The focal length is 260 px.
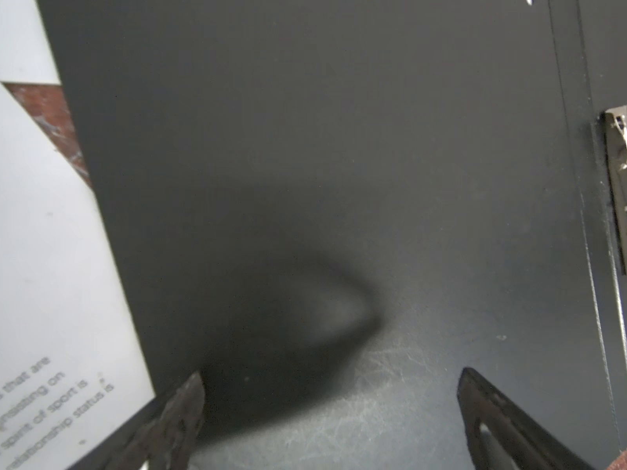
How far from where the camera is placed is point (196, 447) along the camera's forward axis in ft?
0.327

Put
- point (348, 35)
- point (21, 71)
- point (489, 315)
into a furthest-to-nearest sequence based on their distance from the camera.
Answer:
1. point (489, 315)
2. point (348, 35)
3. point (21, 71)

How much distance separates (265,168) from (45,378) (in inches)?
3.77

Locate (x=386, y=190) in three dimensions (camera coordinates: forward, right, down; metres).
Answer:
(0.117, 0.033, -0.019)

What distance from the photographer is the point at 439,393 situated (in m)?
0.126

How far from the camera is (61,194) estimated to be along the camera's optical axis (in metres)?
0.089

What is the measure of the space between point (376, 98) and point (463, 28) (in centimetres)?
6.2

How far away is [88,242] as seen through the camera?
91 mm

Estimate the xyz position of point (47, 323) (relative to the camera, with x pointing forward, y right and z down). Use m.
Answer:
(0.089, -0.084, 0.026)

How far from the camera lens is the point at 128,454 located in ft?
0.214

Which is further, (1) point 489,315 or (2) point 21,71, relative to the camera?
(1) point 489,315

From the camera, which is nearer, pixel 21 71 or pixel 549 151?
pixel 21 71

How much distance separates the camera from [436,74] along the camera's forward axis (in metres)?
0.122

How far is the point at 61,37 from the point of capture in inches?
3.47

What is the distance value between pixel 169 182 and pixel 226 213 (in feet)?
0.070

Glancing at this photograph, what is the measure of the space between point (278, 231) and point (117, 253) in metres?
0.054

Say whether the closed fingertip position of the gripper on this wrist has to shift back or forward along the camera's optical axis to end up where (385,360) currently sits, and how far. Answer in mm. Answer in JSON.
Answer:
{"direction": "forward", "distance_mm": 24}

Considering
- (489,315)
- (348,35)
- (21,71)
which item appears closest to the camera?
(21,71)

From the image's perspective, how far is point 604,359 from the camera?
157 millimetres

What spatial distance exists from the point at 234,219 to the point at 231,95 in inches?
1.71

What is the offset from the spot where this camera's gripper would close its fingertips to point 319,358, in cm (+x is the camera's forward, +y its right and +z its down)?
(1.7, -0.2, -0.2)

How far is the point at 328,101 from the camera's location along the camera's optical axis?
0.109 metres

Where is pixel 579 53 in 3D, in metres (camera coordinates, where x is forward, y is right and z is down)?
(0.147, 0.158, -0.101)

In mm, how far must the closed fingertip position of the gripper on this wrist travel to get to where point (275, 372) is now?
23

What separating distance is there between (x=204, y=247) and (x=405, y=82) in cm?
10.9

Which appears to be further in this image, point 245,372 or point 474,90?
point 474,90

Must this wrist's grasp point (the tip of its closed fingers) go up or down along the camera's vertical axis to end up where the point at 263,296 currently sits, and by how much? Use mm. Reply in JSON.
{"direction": "up", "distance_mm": 28}
